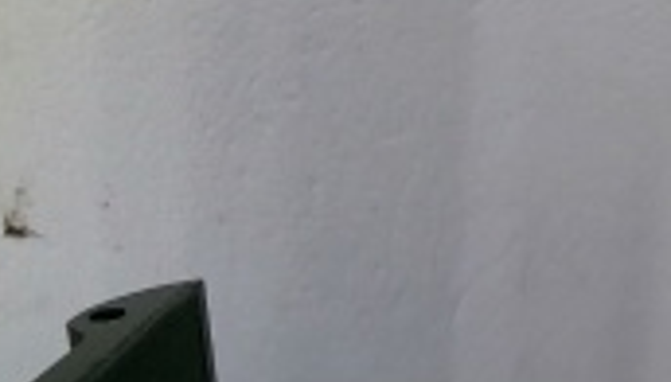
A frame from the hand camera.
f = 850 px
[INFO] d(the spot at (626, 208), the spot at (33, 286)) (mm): 151
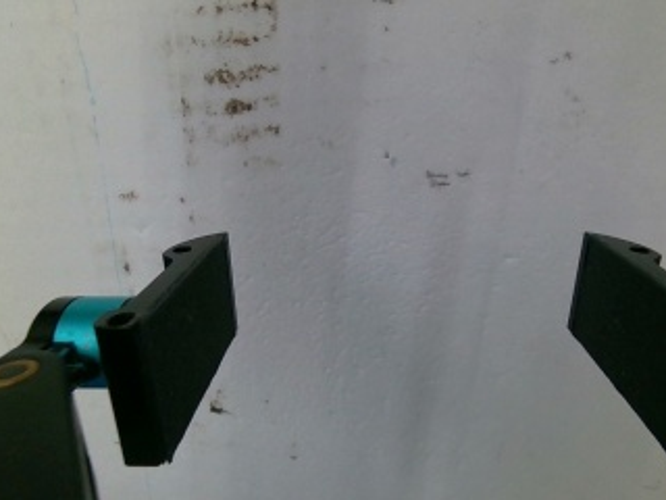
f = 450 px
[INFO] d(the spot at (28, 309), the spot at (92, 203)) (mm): 64
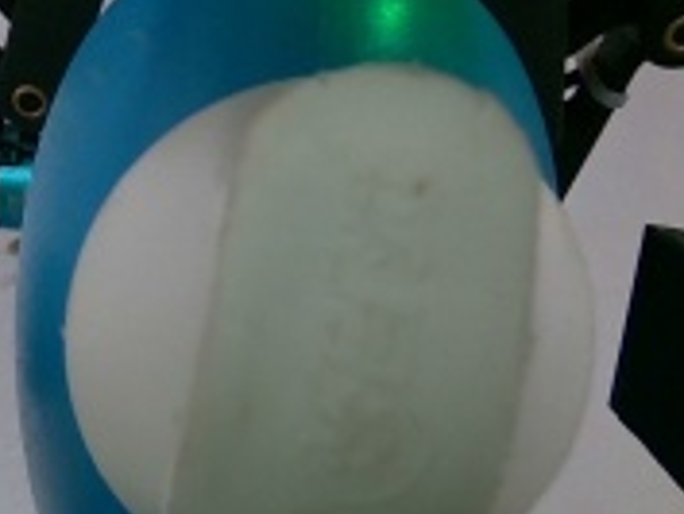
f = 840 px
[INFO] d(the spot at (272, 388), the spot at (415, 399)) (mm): 12
